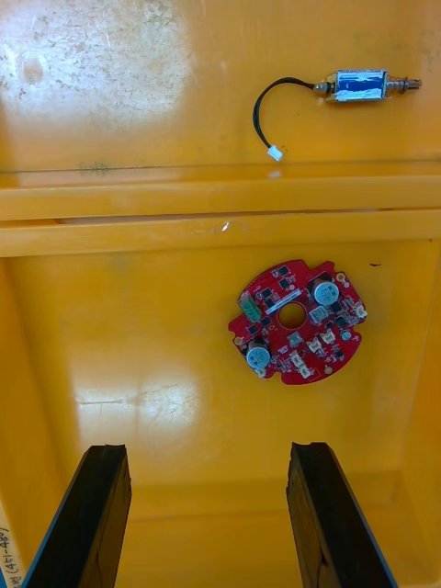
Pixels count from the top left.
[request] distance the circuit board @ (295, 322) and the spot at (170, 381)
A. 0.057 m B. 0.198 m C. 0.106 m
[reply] C
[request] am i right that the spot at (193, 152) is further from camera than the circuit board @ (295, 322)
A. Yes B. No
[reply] B
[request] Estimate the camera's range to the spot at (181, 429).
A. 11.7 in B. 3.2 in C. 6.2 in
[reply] A
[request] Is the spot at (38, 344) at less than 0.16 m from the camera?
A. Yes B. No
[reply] B
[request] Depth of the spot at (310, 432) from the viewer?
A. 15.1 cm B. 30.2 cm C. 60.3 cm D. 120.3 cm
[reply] B
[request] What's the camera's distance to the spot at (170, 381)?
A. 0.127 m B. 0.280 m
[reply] B
